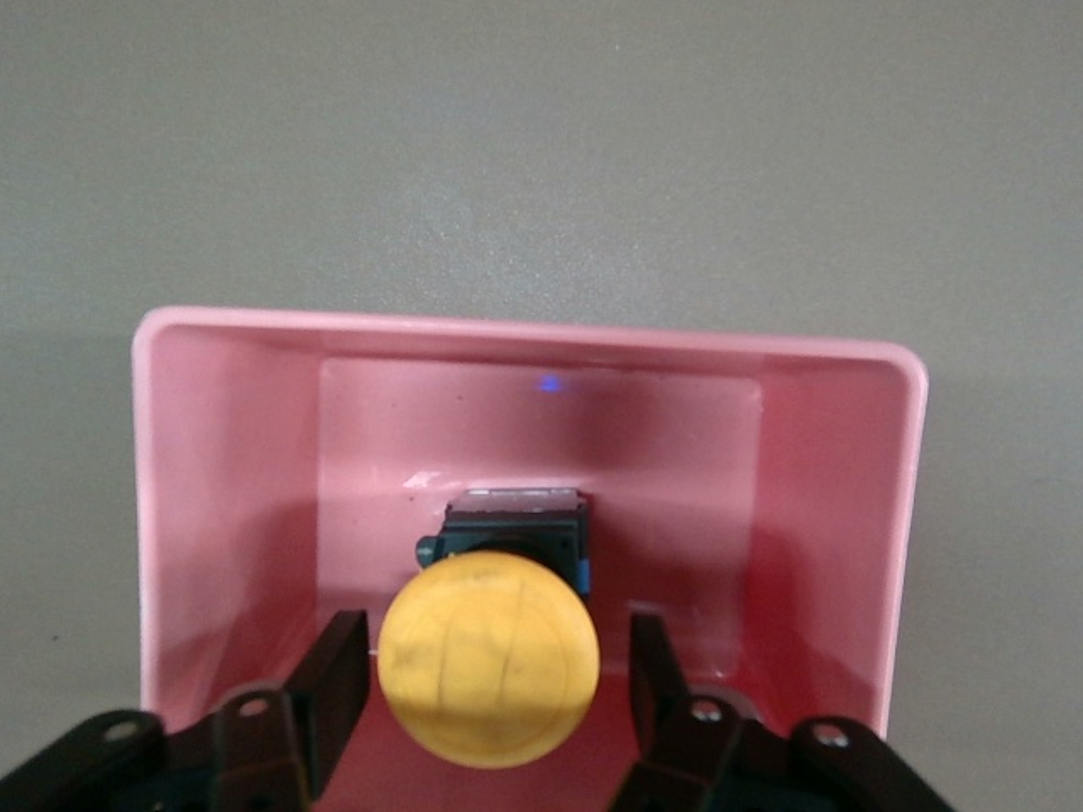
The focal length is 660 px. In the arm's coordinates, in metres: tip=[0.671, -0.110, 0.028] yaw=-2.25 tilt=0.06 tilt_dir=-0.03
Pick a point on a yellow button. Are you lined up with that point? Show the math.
Yellow button: at (486, 658)
Where the gripper would land: (502, 646)
Gap right in the image: about 0.003 m
Gap up in the image: about 0.022 m
Image right, in the arm's axes = (cos(yaw), sin(yaw)) = (cos(-2.25), sin(-2.25)) = (-0.628, -0.778)
Image up, in the arm's axes = (-sin(yaw), cos(yaw)) = (0.778, -0.628)
Move = gap right * image right + gap up * image up = 0.003 * (-0.628, -0.778) + 0.022 * (0.778, -0.628) = (0.015, -0.016) m
Target = tip + move = (0.671, -0.110) + (0.015, -0.016) = (0.686, -0.126) m
Distance to move = sqrt(0.015^2 + (-0.016)^2) = 0.022 m
Lined up (within 0.02 m)? 0.022 >= 0.02, so no
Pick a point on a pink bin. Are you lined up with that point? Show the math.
Pink bin: at (742, 464)
Where the gripper would land: (502, 646)
Gap right in the image: about 0.066 m
Gap up in the image: about 0.042 m
Image right, in the arm's axes = (cos(yaw), sin(yaw)) = (cos(-2.25), sin(-2.25)) = (-0.628, -0.778)
Image up, in the arm's axes = (-sin(yaw), cos(yaw)) = (0.778, -0.628)
Move = gap right * image right + gap up * image up = 0.066 * (-0.628, -0.778) + 0.042 * (0.778, -0.628) = (-0.009, -0.078) m
Target = tip + move = (0.671, -0.110) + (-0.009, -0.078) = (0.662, -0.188) m
Distance to move = sqrt((-0.009)^2 + (-0.078)^2) = 0.079 m
Lined up (within 0.02 m)? 0.079 >= 0.02, so no
